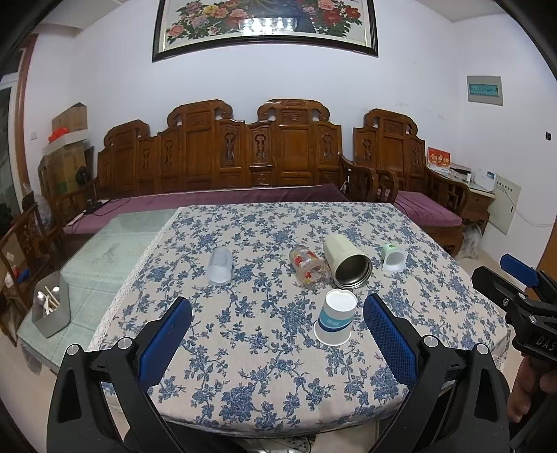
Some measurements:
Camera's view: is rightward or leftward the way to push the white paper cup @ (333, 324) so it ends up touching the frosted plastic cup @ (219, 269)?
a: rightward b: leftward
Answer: b
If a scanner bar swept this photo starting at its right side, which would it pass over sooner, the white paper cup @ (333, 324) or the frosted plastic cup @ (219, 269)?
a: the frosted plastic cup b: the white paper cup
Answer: b
